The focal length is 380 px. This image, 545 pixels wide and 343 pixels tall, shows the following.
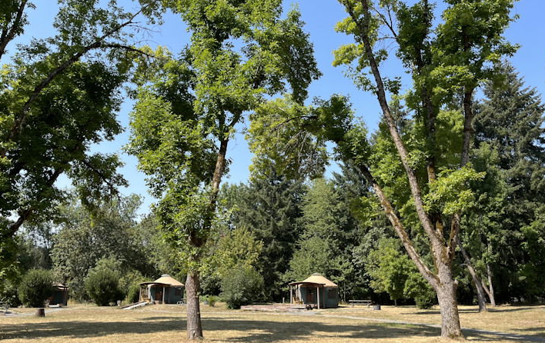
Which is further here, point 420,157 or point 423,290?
point 423,290

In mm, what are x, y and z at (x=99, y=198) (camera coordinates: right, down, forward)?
(-7768, 1231, 17342)

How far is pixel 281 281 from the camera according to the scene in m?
48.7

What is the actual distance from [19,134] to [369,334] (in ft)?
47.0

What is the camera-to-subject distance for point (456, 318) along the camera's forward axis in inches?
475

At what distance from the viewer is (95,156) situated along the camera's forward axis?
52.2 feet

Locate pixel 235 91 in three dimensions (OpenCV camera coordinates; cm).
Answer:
(-115, -252, 1217)

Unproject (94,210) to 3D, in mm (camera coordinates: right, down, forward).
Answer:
(-8047, 1758, 17421)

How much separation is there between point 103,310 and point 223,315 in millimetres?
11794

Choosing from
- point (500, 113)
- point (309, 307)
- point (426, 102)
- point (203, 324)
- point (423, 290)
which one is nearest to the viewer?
point (426, 102)

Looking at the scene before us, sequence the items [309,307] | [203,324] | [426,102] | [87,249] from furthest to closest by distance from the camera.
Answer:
[87,249] > [309,307] > [203,324] > [426,102]

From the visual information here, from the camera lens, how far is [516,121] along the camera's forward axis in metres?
40.0

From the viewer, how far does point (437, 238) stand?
12861 millimetres

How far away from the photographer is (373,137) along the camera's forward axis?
149ft

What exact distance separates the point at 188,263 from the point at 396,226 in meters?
7.44

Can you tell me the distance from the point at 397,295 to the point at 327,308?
10889 millimetres

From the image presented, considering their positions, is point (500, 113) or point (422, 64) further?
point (500, 113)

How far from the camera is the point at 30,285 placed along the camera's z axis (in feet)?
119

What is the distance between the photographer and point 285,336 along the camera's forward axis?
41.6ft

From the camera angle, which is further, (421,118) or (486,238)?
(486,238)

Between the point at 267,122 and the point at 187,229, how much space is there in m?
6.56

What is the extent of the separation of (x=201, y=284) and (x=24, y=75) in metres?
36.6

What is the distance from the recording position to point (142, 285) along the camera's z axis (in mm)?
43004
